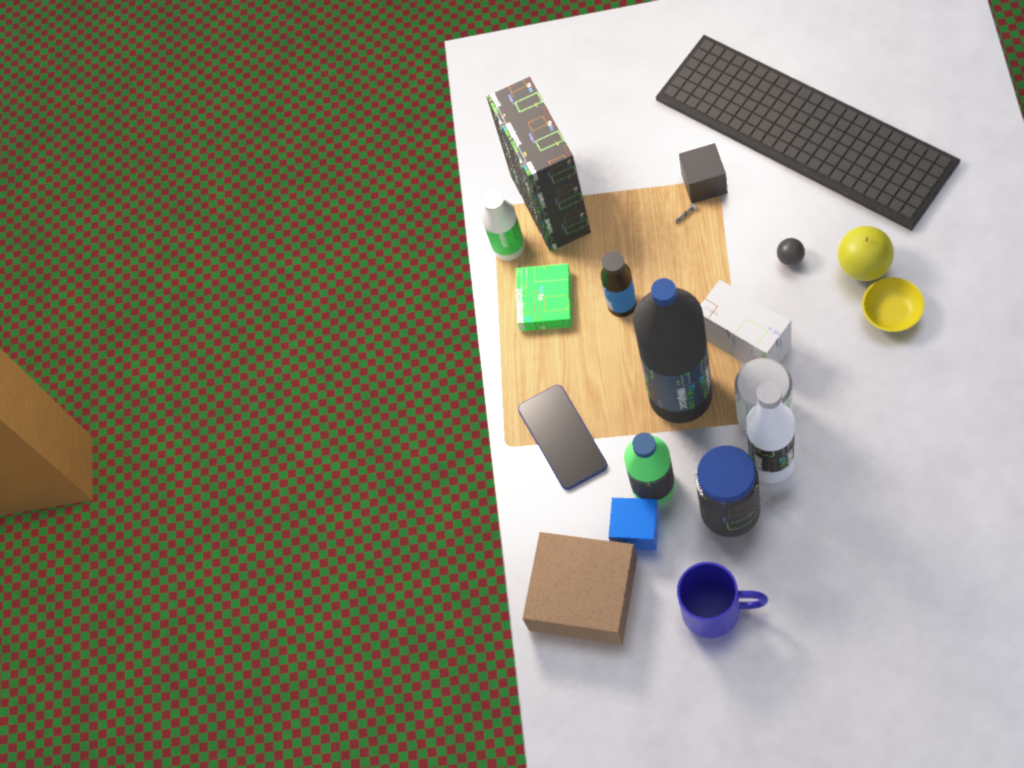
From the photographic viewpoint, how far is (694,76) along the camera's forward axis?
2.392m

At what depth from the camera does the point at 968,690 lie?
1978 mm

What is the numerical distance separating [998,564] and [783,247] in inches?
20.47

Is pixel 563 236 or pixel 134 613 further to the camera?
pixel 134 613

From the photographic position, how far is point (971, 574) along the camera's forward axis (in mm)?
2036

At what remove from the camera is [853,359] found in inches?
85.94

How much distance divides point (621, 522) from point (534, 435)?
193mm

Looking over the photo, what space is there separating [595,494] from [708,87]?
0.653m

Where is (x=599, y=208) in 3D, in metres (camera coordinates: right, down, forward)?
(0.128, -0.257, 2.344)

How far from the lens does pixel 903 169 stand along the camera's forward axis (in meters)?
2.271

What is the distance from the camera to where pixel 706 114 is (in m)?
2.365

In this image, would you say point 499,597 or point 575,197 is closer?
point 575,197

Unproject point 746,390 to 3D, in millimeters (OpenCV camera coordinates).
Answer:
(303, 8, 2070)

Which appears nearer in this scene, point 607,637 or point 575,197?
point 607,637

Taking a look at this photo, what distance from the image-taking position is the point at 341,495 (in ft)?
9.993

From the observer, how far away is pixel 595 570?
6.748 ft

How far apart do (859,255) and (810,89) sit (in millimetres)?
317
